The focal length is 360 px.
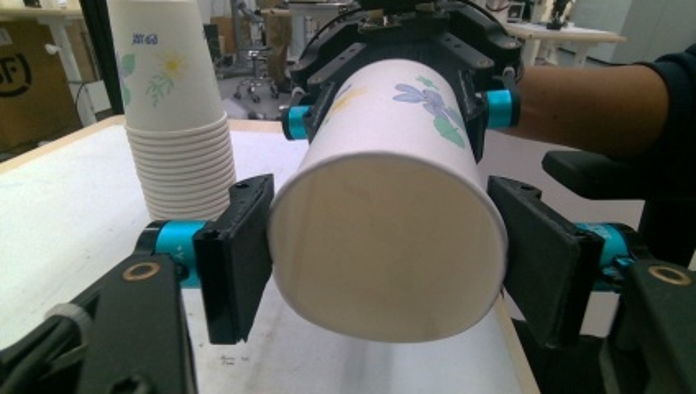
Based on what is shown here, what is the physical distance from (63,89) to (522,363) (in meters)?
2.79

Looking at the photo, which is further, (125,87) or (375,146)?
(125,87)

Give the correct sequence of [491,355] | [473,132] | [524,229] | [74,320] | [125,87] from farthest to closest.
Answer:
[125,87] > [491,355] > [473,132] > [524,229] > [74,320]

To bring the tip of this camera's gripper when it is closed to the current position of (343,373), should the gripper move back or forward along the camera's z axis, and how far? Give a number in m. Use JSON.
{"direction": "forward", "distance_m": 0.084}

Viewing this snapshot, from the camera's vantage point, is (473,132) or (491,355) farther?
(491,355)

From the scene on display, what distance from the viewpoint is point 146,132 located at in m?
0.24

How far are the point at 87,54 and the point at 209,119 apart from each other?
2.32m

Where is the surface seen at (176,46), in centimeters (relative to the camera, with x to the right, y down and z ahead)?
(-11.0, -9.6, 22.6)

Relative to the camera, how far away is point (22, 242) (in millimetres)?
294

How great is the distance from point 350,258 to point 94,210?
0.35 metres

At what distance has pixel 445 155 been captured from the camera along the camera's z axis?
7.9 cm

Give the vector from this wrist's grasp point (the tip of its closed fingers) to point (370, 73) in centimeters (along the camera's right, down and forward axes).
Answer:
(-0.1, -5.4, 2.0)

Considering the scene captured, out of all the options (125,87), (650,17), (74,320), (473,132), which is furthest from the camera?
(650,17)

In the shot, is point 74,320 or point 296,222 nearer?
point 74,320

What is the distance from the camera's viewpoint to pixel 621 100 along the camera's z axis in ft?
0.93

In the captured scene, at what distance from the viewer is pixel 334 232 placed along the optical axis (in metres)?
0.09

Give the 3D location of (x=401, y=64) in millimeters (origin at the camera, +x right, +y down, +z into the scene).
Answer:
(20, -51, 137)

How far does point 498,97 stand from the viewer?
0.14 metres

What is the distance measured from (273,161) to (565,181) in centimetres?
33.1

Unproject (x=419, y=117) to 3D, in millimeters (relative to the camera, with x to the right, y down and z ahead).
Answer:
(18, -20, 89)

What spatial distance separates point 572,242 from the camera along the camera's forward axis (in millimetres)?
70

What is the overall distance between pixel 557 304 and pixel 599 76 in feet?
0.96

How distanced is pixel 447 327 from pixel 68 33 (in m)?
2.48

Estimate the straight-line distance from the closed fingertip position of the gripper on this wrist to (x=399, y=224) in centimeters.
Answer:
3.2

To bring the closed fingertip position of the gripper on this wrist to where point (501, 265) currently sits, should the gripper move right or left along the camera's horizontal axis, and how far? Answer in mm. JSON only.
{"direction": "right", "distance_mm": 26}

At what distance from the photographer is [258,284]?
0.09 meters

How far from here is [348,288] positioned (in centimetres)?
9.1
